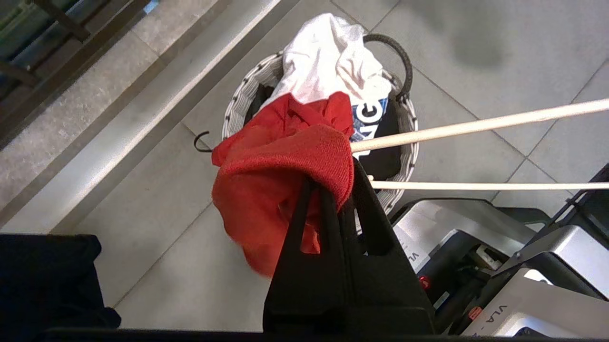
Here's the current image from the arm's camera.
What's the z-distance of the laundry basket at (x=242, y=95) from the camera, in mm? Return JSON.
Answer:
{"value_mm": 605}
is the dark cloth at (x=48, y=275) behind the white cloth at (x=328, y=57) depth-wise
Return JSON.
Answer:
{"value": false}
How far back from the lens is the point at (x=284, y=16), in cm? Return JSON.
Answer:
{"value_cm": 98.6}
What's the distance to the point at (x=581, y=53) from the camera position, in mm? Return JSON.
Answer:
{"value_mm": 959}
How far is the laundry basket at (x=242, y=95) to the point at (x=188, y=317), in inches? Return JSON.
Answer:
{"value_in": 25.7}
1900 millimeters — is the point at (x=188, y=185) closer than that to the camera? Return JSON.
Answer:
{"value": true}
